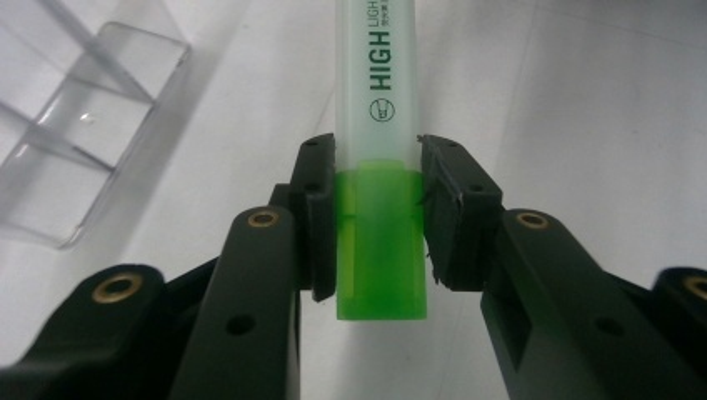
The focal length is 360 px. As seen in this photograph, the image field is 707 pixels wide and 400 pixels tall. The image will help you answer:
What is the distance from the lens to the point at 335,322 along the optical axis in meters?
0.16

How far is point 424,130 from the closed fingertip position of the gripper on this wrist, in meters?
0.09

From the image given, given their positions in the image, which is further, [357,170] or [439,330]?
[439,330]

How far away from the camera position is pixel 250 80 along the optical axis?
198 millimetres

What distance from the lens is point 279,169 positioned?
0.594ft

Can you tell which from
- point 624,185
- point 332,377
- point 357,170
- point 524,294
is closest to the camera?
point 524,294

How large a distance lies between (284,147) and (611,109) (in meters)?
0.17

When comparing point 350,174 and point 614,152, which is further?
point 614,152

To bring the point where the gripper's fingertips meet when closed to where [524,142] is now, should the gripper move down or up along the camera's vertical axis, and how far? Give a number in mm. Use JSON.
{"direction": "up", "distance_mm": 25}

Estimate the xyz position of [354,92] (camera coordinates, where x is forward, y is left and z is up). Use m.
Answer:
(0.094, 0.000, 0.028)

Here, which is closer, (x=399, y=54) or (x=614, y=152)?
(x=399, y=54)

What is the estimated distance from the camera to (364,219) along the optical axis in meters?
0.09

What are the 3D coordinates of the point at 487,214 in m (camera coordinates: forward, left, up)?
(0.078, -0.029, -0.003)

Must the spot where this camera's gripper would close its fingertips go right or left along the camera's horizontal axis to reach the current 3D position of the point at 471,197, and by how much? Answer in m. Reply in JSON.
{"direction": "right", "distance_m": 0.020}

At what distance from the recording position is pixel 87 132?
7.41 inches

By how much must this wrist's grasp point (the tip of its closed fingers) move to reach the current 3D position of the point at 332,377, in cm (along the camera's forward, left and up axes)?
(4.2, 1.3, -7.8)

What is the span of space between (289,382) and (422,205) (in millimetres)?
56

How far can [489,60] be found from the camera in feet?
0.66

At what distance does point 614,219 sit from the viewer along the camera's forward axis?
0.17 meters

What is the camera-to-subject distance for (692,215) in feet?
0.55

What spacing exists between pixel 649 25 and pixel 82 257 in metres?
0.32

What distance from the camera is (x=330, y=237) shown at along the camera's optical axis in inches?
3.14

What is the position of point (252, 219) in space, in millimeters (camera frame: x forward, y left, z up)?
(77, 21, -4)

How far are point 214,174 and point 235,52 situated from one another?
0.245ft

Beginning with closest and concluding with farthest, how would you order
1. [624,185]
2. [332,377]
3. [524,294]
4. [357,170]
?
[524,294] → [357,170] → [332,377] → [624,185]

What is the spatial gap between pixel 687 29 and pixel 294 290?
0.27m

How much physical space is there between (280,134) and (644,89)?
0.638 feet
